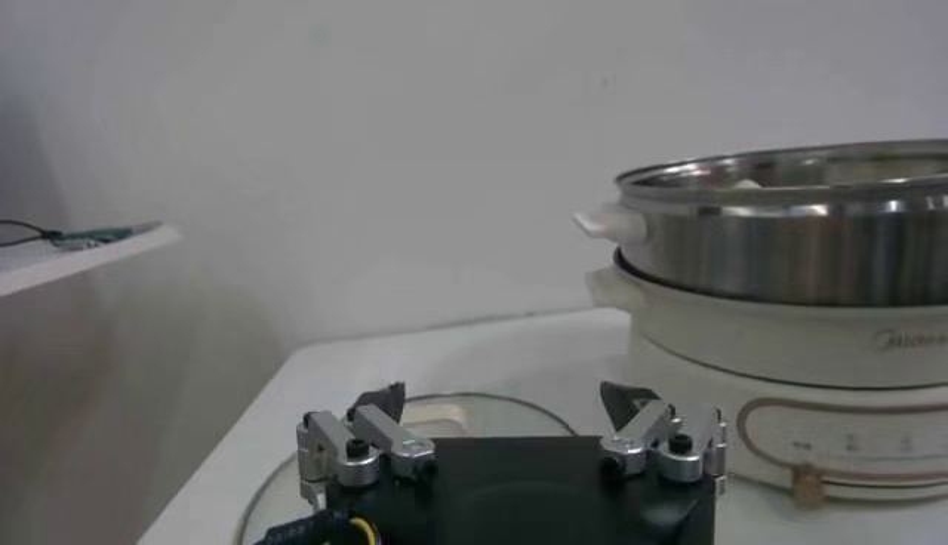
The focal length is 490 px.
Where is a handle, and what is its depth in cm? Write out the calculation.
Location: (616, 224)
Endpoints: (576, 224), (646, 224)
Span in pixels = 646 - 576 = 70 px
Real span ≈ 5.4 cm
Depth = focal length · real span / span in pixels = 490 · 5.4 / 70 = 37.8 cm
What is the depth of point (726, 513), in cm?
33.5
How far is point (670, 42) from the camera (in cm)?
64.6
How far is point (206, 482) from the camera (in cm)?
44.3
